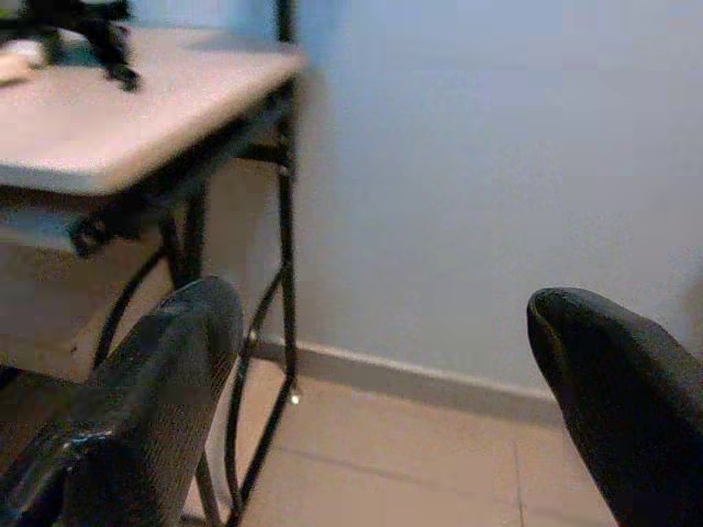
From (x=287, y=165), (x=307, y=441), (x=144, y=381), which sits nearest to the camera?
(x=144, y=381)

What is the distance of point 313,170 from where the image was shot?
0.74 meters

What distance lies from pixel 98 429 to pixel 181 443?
0.054 feet

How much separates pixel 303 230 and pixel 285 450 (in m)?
0.44

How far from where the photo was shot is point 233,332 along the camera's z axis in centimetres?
9.6

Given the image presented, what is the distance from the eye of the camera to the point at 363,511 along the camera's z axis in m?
0.80

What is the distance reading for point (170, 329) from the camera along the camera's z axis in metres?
0.07

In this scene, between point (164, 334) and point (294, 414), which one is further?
point (294, 414)

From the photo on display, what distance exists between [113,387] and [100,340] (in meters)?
0.70

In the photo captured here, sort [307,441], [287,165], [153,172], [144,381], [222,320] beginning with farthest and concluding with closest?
[307,441], [287,165], [153,172], [222,320], [144,381]

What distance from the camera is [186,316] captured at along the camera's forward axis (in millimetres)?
78

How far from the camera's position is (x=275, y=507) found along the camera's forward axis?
80.0 centimetres

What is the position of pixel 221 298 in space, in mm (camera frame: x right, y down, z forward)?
(-27, 7, 91)

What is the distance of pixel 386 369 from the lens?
37.85 inches

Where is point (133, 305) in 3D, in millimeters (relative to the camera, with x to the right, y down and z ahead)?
(-345, 70, 705)

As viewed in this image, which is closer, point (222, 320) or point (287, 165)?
point (222, 320)

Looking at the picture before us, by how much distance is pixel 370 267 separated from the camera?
32.60 inches

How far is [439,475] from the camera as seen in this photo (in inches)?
33.26

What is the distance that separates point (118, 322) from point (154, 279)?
97mm

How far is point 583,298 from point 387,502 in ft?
2.75

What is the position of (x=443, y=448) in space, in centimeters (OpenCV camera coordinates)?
(18.2, 37.2, 89.0)

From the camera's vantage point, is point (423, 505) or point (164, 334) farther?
point (423, 505)

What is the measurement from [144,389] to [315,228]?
748 mm
